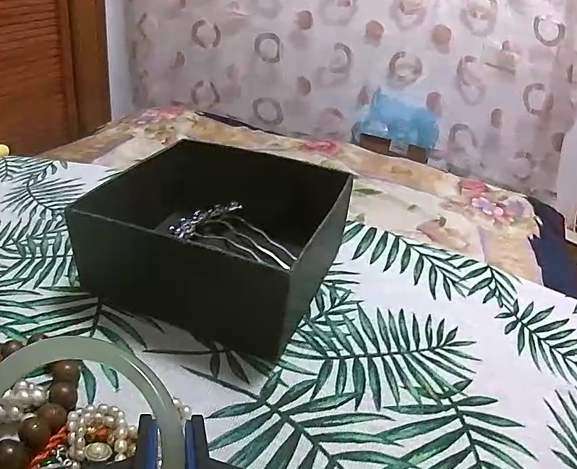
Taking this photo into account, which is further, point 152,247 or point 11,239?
point 11,239

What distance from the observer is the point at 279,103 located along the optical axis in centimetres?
212.3

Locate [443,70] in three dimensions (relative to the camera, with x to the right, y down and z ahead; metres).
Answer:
(0.739, -0.757, 1.867)

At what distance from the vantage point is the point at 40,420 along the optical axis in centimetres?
14.6

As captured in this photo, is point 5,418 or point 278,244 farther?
point 278,244

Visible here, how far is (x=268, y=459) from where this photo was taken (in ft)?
0.548

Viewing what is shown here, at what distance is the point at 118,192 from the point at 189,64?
209.2 cm

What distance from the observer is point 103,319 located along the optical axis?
0.740 feet

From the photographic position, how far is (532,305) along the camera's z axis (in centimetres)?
29.6

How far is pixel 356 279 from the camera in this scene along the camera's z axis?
0.945 ft

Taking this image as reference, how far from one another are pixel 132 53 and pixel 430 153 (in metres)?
1.576

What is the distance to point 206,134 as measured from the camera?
4.626ft

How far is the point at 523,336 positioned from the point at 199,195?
9.82 inches

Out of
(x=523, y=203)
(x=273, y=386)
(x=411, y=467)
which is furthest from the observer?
(x=523, y=203)

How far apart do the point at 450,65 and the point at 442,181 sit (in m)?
0.839

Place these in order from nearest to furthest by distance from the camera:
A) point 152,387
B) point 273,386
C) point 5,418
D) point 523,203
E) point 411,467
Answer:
point 152,387 → point 5,418 → point 411,467 → point 273,386 → point 523,203

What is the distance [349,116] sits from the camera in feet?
6.805

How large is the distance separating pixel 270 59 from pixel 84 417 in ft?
6.850

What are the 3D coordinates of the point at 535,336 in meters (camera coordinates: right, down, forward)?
(0.172, 0.057, 0.265)

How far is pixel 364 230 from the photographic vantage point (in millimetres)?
346

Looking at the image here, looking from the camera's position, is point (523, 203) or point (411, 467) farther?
point (523, 203)

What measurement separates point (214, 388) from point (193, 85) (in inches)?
86.64

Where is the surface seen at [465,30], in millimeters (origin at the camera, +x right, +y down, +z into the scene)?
(839, -925, 1753)
